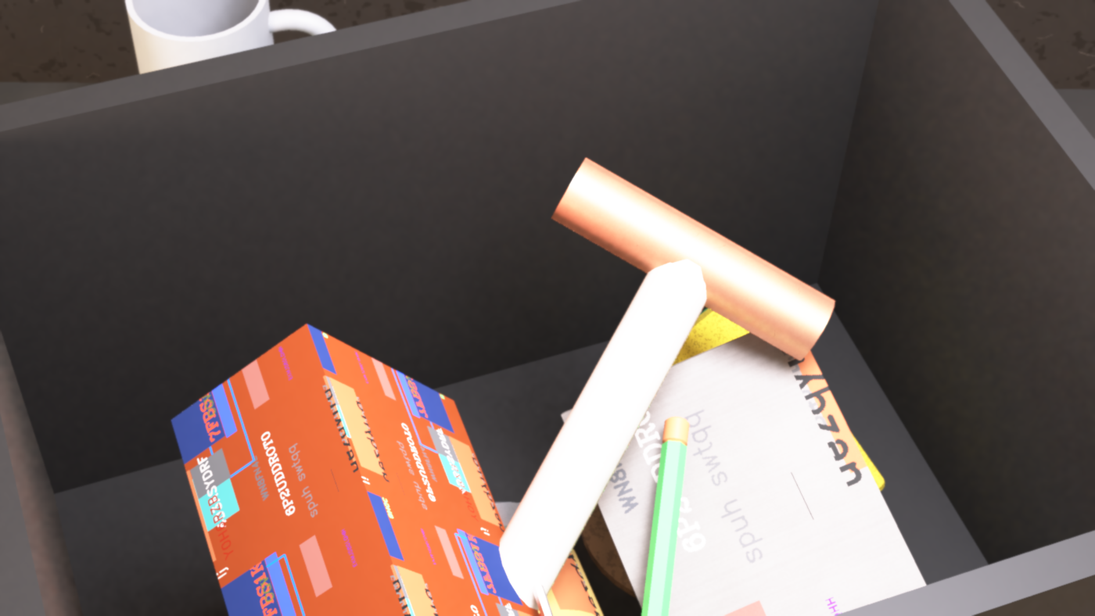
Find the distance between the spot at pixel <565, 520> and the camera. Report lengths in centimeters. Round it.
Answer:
66
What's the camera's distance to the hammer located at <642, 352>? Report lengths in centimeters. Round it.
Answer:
67
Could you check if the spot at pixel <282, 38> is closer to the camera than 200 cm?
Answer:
Yes
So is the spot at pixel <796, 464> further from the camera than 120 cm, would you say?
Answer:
No
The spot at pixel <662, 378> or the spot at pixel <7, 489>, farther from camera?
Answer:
spot at pixel <662, 378>
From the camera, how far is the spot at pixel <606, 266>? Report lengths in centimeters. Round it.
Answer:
82
